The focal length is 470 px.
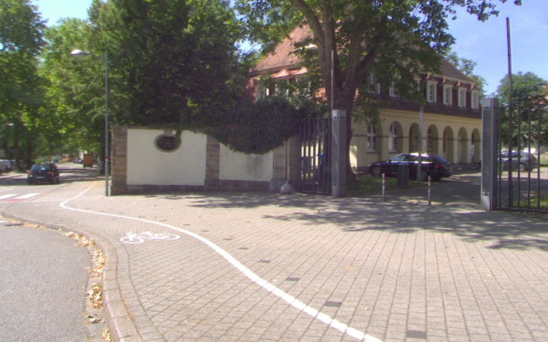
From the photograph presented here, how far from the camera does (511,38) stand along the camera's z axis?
41.1 feet

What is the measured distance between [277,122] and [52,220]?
9080mm

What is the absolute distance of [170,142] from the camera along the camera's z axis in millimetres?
20807

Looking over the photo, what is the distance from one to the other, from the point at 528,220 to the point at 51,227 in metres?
11.1

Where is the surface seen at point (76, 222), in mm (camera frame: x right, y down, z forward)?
(-4611, 1147, 10966)

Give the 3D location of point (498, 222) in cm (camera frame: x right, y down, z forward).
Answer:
(523, 114, 1083)

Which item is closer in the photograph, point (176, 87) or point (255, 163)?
point (255, 163)

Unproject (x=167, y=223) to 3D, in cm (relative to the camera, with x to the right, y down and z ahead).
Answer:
(-241, 114, 1060)

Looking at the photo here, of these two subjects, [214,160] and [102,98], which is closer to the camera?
[214,160]

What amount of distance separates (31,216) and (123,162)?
7.47 metres

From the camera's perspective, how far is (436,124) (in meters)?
34.7

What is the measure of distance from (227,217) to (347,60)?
10.9 m

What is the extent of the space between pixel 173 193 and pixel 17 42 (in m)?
27.9

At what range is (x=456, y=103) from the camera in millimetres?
37248

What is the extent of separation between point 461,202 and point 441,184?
822 cm

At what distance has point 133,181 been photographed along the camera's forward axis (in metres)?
19.7

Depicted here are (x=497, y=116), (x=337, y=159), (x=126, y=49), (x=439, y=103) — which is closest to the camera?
(x=497, y=116)

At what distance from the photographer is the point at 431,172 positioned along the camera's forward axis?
2436 cm

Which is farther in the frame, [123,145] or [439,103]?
[439,103]

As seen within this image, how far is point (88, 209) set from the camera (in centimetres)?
1360

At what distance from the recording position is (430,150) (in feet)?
127

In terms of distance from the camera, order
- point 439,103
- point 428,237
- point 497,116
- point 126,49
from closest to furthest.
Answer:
point 428,237 < point 497,116 < point 126,49 < point 439,103

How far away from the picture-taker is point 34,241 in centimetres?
876
